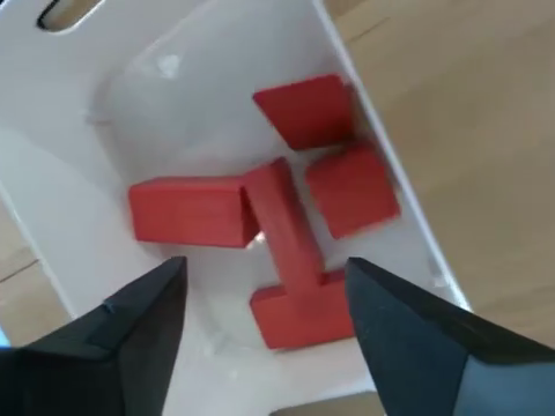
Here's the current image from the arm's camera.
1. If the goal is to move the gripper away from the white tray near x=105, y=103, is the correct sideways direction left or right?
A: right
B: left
A
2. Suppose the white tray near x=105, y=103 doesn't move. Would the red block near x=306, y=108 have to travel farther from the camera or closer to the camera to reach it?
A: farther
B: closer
A
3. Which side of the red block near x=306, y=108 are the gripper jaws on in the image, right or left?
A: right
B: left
B
